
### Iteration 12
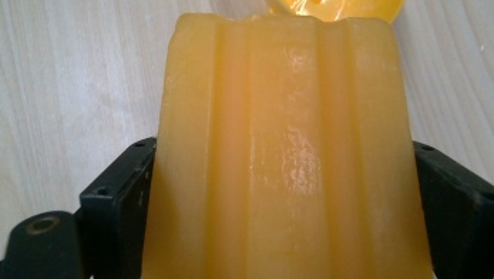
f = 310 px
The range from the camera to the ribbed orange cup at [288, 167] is 77 millimeters.
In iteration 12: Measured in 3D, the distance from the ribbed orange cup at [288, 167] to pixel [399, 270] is 34 millimeters.

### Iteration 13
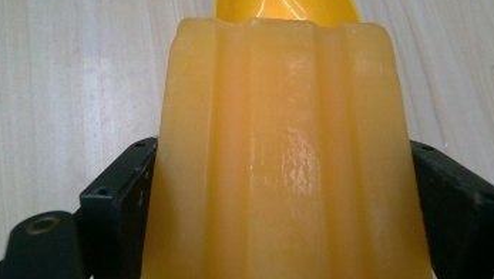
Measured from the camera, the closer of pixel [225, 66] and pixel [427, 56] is pixel [225, 66].
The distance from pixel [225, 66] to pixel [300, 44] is 22 millimeters.
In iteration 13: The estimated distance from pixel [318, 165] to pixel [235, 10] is 123 millimeters.

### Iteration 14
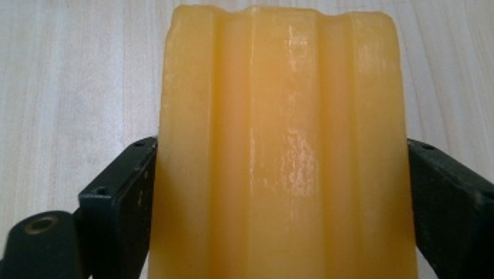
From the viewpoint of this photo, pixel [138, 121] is 178 millimeters away.
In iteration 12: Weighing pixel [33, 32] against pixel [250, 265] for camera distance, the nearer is pixel [250, 265].
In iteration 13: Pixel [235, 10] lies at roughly 170 millimeters from the camera.
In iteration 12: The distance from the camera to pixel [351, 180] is 76 millimeters.
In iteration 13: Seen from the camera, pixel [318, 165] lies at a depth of 78 millimeters.
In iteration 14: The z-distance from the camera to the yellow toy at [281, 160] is 80 millimeters.
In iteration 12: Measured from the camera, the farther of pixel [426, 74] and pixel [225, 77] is pixel [426, 74].
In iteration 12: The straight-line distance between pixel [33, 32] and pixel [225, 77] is 178 millimeters.
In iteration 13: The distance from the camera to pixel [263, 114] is 81 millimeters.
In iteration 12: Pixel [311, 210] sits 74 millimeters from the camera.
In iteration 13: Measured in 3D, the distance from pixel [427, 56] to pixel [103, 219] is 236 millimeters.
